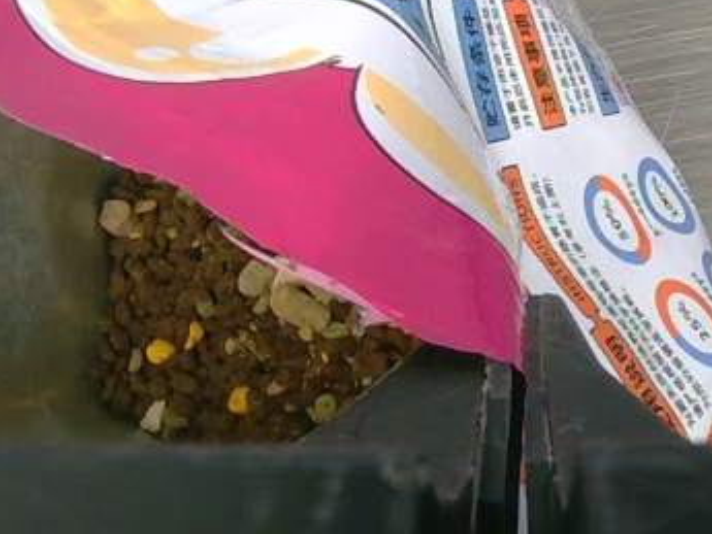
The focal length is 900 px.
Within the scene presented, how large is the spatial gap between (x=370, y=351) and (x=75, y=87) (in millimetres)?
210

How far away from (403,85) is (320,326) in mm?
201

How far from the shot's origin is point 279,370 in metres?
0.315

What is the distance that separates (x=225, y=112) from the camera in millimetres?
112

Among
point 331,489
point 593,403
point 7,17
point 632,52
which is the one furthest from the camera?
point 632,52

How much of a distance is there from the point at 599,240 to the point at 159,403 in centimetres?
20.5

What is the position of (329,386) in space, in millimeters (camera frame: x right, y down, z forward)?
(-7, 40, 311)

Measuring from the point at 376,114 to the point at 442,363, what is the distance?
3.3 cm

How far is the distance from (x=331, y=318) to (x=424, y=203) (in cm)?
20.9

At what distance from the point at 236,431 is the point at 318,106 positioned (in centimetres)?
21.8

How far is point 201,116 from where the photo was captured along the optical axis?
0.111m

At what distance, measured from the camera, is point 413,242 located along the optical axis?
0.348 ft

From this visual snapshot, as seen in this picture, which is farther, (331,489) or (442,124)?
(442,124)

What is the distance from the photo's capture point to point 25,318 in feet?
0.907

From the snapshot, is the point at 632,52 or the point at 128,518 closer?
the point at 128,518

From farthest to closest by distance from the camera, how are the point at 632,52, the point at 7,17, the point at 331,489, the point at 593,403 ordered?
the point at 632,52
the point at 7,17
the point at 593,403
the point at 331,489

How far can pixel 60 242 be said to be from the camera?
0.954 feet

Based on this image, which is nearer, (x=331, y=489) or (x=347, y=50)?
(x=331, y=489)

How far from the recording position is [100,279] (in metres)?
0.323

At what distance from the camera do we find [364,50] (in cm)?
12.1

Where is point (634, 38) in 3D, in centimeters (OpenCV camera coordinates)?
(13.4, -11.1, 41.1)

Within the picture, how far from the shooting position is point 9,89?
10.9 cm

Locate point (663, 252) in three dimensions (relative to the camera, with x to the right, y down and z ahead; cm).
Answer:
(6.0, -0.3, 16.8)
